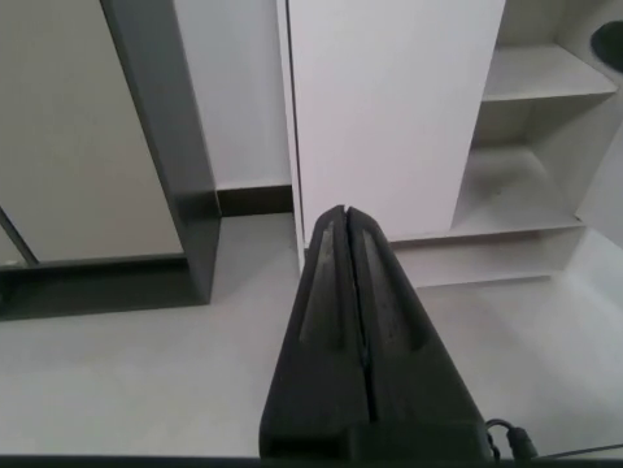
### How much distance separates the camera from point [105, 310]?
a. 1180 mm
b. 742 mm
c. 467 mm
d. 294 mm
b

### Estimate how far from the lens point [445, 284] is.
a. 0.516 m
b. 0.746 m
b

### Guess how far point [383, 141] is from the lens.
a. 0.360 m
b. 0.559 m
b

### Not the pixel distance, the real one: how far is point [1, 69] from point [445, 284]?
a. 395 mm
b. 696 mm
b

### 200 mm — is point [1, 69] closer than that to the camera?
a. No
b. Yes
a

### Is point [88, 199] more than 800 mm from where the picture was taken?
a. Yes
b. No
b

